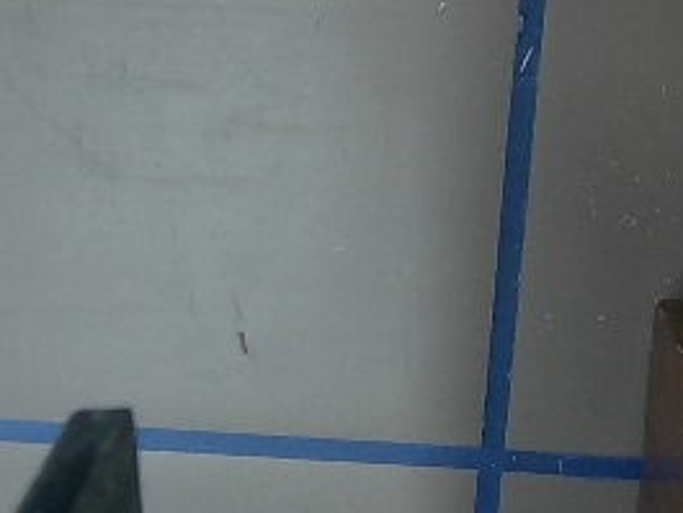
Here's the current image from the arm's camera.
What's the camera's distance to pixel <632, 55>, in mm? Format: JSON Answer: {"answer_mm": 435}
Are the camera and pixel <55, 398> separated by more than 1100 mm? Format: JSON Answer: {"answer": false}
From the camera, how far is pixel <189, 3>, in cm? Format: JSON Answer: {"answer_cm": 44.0}
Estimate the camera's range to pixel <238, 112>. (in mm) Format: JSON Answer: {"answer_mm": 452}
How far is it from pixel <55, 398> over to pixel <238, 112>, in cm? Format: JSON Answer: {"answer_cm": 14.0}
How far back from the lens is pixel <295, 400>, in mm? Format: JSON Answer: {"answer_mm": 490}
